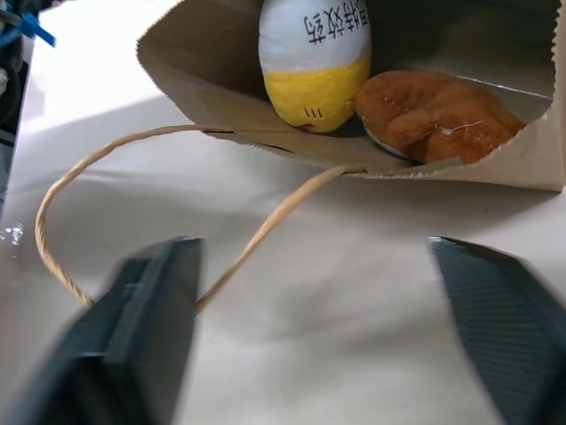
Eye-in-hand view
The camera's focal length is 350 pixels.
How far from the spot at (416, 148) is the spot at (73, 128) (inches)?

Around 12.1 in.

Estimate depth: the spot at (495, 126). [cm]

Its depth is about 15.5 cm.

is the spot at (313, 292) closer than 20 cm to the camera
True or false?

true

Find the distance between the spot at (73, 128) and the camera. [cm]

Looks like 32.5 cm.

